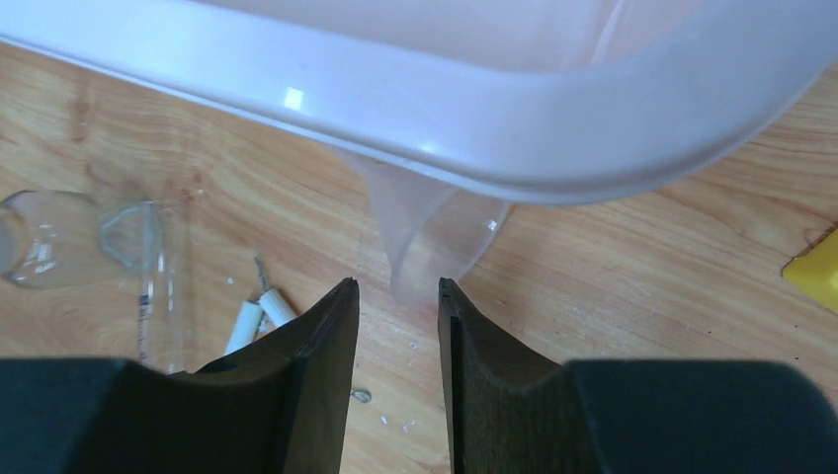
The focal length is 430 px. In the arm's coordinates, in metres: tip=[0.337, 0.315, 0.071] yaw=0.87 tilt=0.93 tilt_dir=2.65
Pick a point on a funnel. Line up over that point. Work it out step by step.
Funnel: pixel (441, 221)
Going straight down, the gripper lands at: (430, 280)
Offset right in the picture ≈ 0.006 m
Offset up in the picture ≈ 0.027 m
Picture right, in the arm's axes = (cos(yaw), sin(yaw)) = (cos(0.87), sin(0.87)) = (0.645, 0.764)
Picture up, in the arm's axes = (-sin(yaw), cos(yaw)) = (-0.764, 0.645)
Move = offset right · picture right + offset up · picture up = 0.006 · (0.645, 0.764) + 0.027 · (-0.764, 0.645) = (-0.017, 0.022) m
Goal = tip + move = (0.337, 0.315) + (-0.017, 0.022) = (0.320, 0.337) m
Distance to move = √((-0.017)² + 0.022²) = 0.028 m
Lined up to begin with (within 0.02 m)? 0.028 ≥ 0.02, so no
